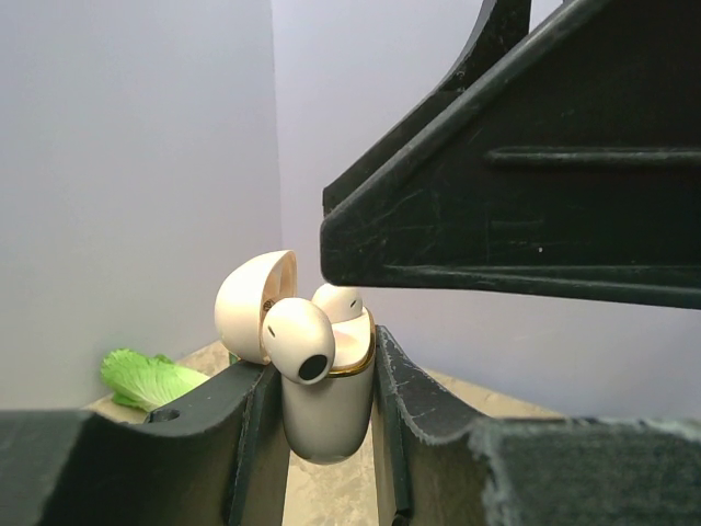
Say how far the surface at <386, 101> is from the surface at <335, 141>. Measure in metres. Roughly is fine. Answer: about 0.13 m
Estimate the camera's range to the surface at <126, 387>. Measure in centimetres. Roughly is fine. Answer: about 60 cm
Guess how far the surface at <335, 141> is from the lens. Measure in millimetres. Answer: about 799 mm
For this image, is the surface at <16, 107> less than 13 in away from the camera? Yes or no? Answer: no
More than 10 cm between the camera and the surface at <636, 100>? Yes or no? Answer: no
